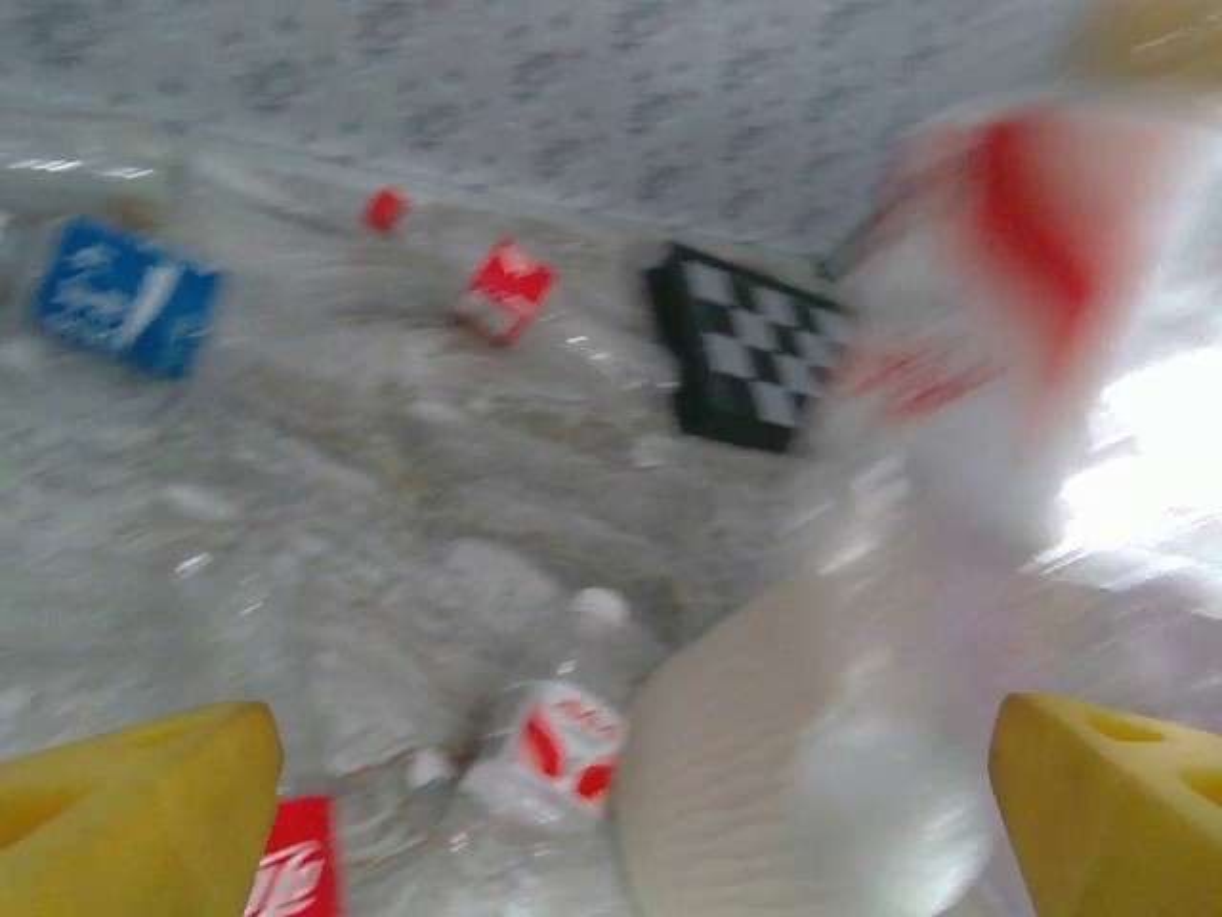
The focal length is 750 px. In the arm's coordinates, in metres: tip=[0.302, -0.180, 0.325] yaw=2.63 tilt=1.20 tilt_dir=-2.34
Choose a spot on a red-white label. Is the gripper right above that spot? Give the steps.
Red-white label: pixel (510, 285)
Going straight down, the gripper lands: below the picture
Gap right in the picture ≈ 0.054 m
Gap up in the picture ≈ 0.371 m
Picture right, in the arm's axes = (cos(yaw), sin(yaw)) = (cos(2.63), sin(2.63)) = (-0.872, 0.490)
Picture up, in the arm's axes = (-sin(yaw), cos(yaw)) = (-0.490, -0.872)
Move = gap right * picture right + gap up * picture up = 0.054 * (-0.872, 0.490) + 0.371 * (-0.490, -0.872) = (-0.229, -0.297) m
New position = tip + move = (0.302, -0.180) + (-0.229, -0.297) = (0.073, -0.477) m
Length of the move = sqrt((-0.229)^2 + (-0.297)^2) = 0.375 m
Lined up (within 0.02 m)? 0.375 >= 0.02, so no
